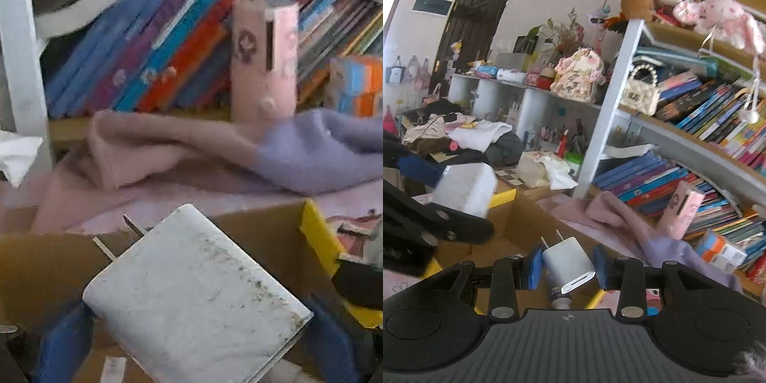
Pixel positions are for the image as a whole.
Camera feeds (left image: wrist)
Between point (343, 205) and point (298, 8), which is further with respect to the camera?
point (298, 8)

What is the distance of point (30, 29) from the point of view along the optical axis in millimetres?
581

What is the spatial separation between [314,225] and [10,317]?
0.766ft

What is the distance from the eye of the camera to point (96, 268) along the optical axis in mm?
373

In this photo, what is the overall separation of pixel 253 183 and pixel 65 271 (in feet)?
0.978

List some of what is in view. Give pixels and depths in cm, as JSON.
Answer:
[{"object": "large scuffed white charger", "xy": [199, 311], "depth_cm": 13.4}]

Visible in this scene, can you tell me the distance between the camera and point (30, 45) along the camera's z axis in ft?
1.938

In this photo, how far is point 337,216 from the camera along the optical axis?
569mm

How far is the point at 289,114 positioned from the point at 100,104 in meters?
0.257

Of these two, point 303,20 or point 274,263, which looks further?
point 303,20

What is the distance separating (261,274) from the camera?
0.451 ft

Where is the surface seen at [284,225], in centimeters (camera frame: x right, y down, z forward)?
(6.7, 2.5, 38.3)

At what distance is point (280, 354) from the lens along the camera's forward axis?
5.03 inches

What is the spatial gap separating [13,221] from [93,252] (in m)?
0.244

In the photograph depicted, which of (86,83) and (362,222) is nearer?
(362,222)

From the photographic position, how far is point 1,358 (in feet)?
0.291

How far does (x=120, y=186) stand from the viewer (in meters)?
0.568

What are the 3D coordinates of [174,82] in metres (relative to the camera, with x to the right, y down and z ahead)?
(-0.024, -0.148, 0.716)
